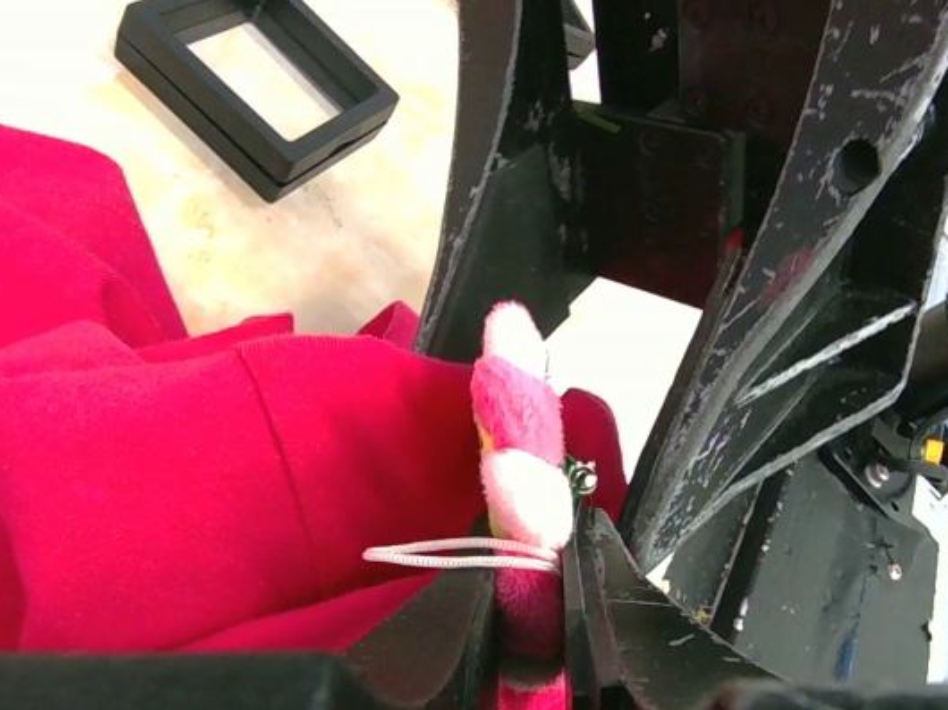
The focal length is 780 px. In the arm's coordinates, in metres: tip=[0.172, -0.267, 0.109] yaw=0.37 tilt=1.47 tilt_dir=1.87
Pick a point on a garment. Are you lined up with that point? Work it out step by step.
Garment: pixel (76, 480)
Spot straight below the gripper: (543, 527)
Error right in the image ≈ -0.077 m
Error up in the image ≈ -0.003 m
Image right, in the arm's axes = (cos(yaw), sin(yaw)) = (cos(0.37), sin(0.37)) = (0.932, 0.362)
Image up, in the arm's axes = (-sin(yaw), cos(yaw)) = (-0.362, 0.932)
Move = error right · image right + error up · image up = -0.077 · (0.932, 0.362) + (-0.003) · (-0.362, 0.932) = (-0.071, -0.031) m
Target = tip + move = (0.172, -0.267) + (-0.071, -0.031) = (0.101, -0.298) m
Length of the move = √((-0.071)² + (-0.031)²) = 0.077 m
Lined up (within 0.02 m)? 0.077 ≥ 0.02, so no
